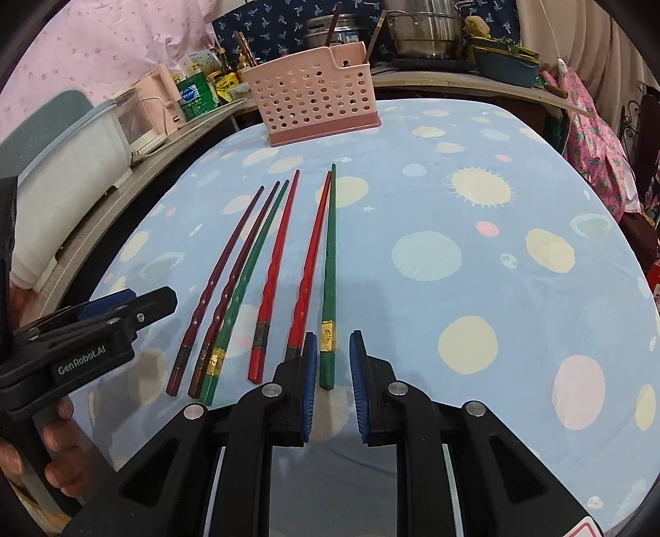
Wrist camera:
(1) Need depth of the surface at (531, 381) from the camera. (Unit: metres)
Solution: 0.098 metres
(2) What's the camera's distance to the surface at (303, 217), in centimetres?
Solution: 22.8 centimetres
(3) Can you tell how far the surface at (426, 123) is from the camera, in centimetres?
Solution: 32.3 centimetres
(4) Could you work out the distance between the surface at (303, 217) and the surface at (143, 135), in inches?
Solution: 25.0 inches
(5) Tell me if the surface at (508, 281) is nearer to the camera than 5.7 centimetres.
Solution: nope
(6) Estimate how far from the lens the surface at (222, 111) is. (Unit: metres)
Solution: 0.532 metres
